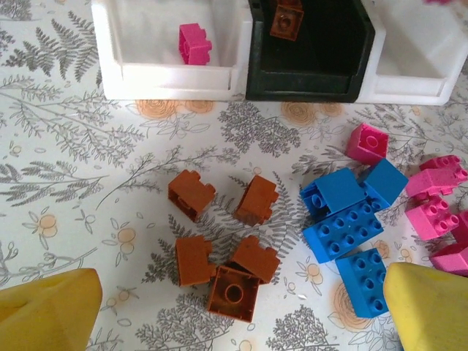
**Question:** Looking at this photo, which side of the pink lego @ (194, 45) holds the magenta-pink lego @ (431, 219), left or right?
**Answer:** Right

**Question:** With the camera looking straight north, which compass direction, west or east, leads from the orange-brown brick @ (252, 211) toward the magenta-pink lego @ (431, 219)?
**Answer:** East

